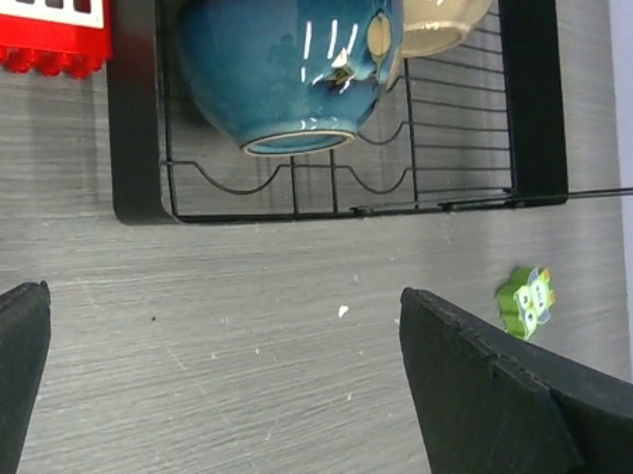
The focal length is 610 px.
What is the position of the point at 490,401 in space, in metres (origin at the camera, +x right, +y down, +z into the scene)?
(0.027, 0.026, 0.101)

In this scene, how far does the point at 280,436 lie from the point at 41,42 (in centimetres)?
28.1

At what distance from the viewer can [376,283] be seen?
47.7 cm

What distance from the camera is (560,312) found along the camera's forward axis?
2.249 feet

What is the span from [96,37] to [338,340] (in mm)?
266

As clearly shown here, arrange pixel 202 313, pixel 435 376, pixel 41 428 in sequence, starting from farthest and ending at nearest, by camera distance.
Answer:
pixel 202 313
pixel 41 428
pixel 435 376

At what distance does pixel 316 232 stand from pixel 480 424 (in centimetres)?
33.0

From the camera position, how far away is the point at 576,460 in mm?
78

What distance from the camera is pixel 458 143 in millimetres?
537

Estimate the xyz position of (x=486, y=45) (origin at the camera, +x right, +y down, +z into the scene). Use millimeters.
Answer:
(153, -176, 577)

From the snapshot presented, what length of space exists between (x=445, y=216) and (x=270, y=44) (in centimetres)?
31.3

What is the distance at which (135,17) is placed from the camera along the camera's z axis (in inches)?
10.88

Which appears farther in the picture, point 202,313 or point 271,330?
point 271,330

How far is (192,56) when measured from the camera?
28.7cm

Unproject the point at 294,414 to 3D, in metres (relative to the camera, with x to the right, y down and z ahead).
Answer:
(-0.016, 0.119, 0.412)

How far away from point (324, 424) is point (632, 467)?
1.253 feet

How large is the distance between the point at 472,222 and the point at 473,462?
480 millimetres

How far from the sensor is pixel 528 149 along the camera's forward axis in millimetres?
573

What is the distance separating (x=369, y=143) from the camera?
46.1 centimetres

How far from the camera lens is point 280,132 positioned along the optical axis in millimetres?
287

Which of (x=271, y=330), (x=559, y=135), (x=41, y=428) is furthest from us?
(x=559, y=135)

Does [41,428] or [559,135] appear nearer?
[41,428]

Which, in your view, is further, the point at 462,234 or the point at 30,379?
the point at 462,234
